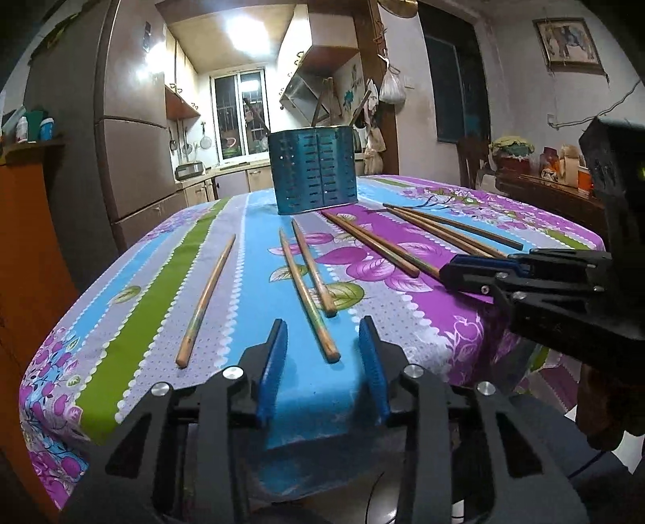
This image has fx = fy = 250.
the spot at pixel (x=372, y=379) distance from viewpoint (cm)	8.6
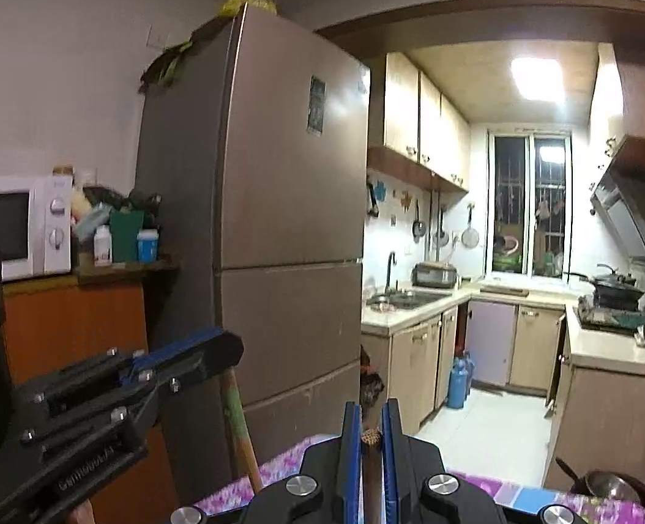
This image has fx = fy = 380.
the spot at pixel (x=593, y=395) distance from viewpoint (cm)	112.1
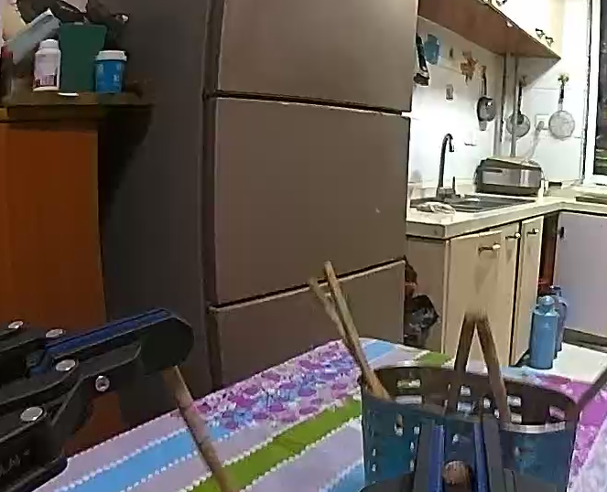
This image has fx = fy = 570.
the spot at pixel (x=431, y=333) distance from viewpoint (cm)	175.8
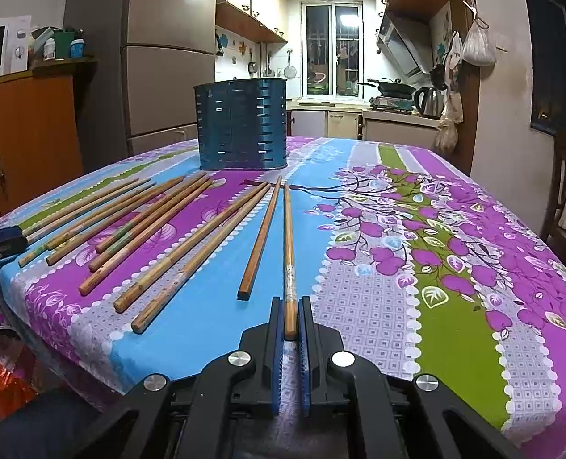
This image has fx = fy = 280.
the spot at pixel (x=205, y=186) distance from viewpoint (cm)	33.4
